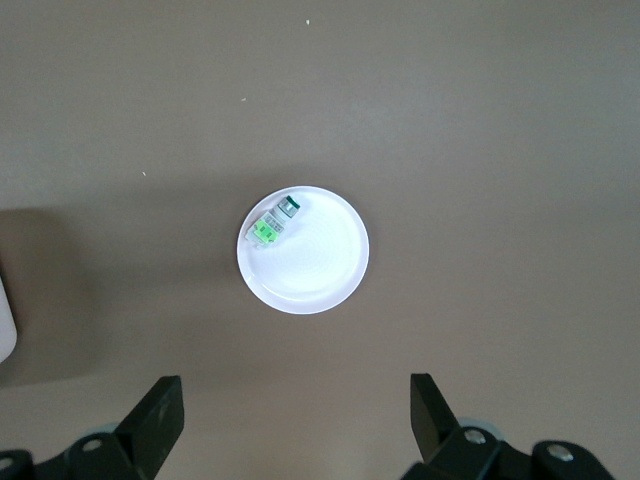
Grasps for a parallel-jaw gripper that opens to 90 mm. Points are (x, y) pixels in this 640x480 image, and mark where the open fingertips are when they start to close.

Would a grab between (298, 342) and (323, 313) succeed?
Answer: No

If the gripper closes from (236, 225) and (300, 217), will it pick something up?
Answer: Yes

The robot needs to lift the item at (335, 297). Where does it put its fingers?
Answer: [[231, 244], [293, 228]]

